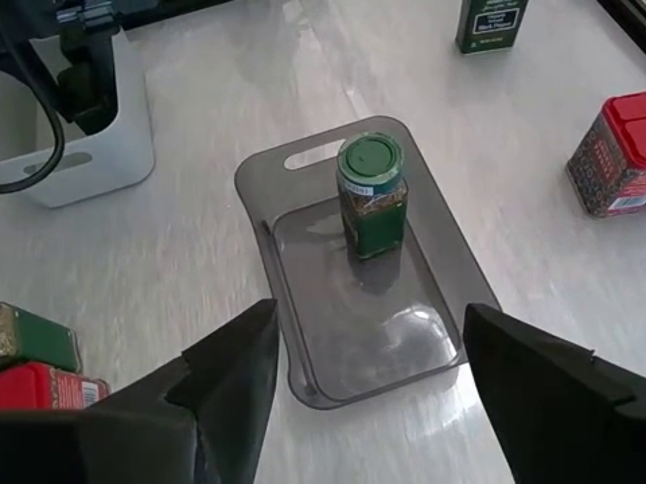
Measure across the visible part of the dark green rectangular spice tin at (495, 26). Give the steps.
Physical span ~ 6.3 cm
Endpoints: (459, 26), (518, 26)
Span in the image = 518 - 459 = 59 px
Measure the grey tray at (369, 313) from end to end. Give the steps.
Physical span ~ 20.5 cm
Endpoints: (323, 132), (406, 382)
Span in the image = sqrt((406 - 323)**2 + (382 - 132)**2) = 263 px
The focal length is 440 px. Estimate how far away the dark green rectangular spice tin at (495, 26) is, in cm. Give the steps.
Depth = focal length * physical span / span in the image = 440 * 6.3 / 59 = 47.0 cm
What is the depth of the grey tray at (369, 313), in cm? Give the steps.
Depth = focal length * physical span / span in the image = 440 * 20.5 / 263 = 34.3 cm
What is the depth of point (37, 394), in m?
0.27
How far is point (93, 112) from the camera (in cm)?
39.6
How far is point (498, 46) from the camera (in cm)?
46.9
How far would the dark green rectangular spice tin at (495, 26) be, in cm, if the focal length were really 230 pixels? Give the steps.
Depth = focal length * physical span / span in the image = 230 * 6.3 / 59 = 24.6 cm
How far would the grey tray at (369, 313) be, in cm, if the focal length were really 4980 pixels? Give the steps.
Depth = focal length * physical span / span in the image = 4980 * 20.5 / 263 = 388.2 cm
